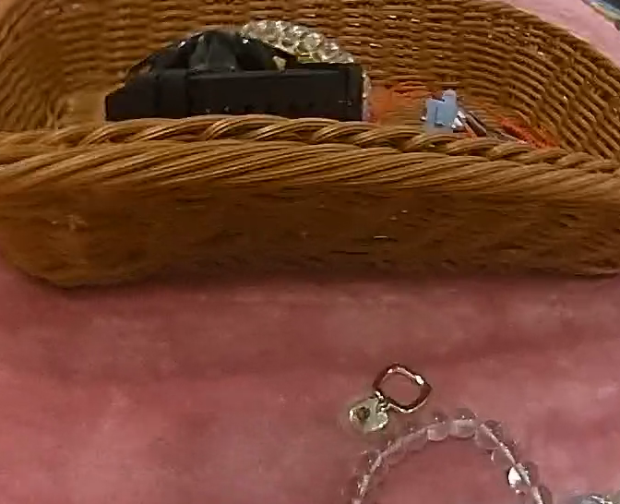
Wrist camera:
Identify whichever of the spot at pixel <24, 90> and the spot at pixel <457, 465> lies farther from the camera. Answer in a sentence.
The spot at pixel <24, 90> sits farther back.
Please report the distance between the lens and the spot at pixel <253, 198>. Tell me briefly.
Roughly 136 mm.
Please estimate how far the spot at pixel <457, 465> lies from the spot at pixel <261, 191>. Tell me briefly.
Straight line: 82 mm.
